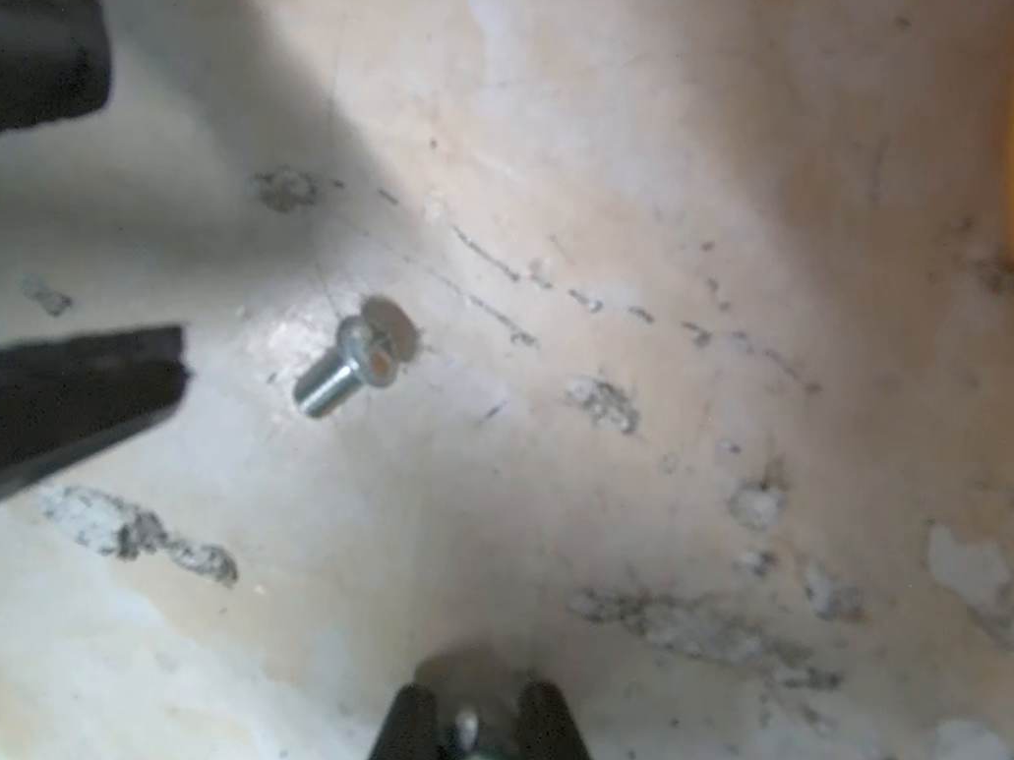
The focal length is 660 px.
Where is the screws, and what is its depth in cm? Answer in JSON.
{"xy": [343, 369], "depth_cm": 8.3}
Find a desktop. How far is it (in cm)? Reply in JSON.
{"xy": [663, 106], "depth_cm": 7.4}
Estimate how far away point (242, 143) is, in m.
0.078
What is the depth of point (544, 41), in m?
0.073
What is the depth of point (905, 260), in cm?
7.7
